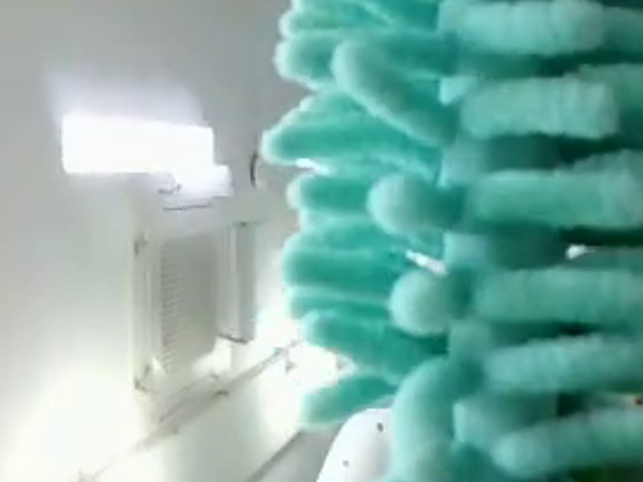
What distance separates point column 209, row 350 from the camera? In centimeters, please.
about 344.1 cm

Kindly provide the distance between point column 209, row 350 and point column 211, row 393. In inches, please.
about 6.9 in

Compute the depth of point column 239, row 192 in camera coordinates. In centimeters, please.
about 362.4 cm

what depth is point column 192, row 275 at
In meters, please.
about 3.296 m

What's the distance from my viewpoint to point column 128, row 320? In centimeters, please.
about 288.9 cm

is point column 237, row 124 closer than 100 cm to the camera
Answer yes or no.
no

